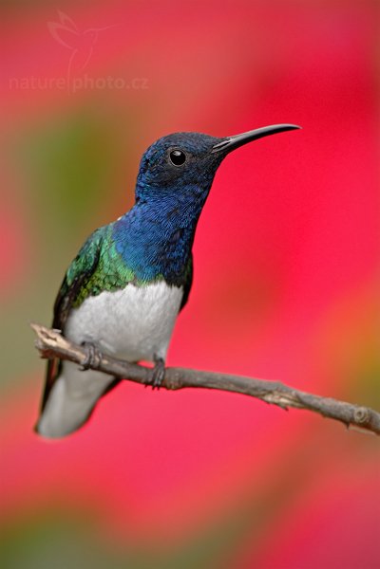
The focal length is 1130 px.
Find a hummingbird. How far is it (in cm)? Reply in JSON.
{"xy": [133, 275], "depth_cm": 25.4}
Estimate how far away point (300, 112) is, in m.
0.31
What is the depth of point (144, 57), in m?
0.35
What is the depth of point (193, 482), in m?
0.32
